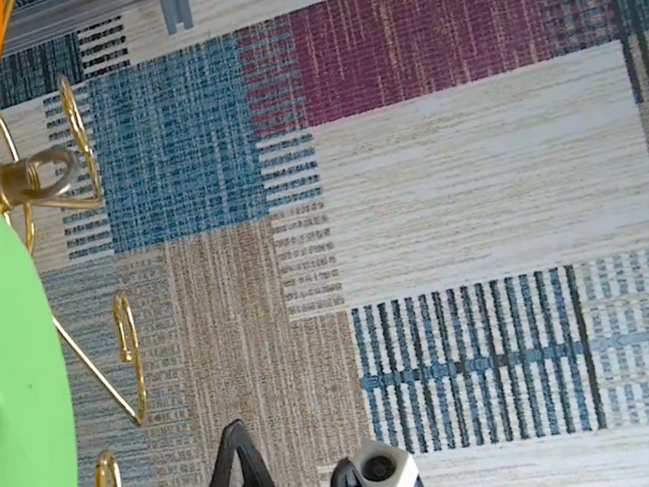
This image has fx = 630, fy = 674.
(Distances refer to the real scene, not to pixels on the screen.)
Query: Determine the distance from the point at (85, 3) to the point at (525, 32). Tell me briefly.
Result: roughly 49.1 cm
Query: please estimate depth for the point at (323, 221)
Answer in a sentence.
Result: It's about 79.1 cm away.
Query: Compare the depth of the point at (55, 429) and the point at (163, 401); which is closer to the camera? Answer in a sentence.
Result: The point at (55, 429) is nearer.
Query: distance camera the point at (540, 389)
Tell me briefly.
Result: About 77.9 cm.
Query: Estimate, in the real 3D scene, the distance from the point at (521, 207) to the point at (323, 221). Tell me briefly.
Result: Around 19.6 cm.
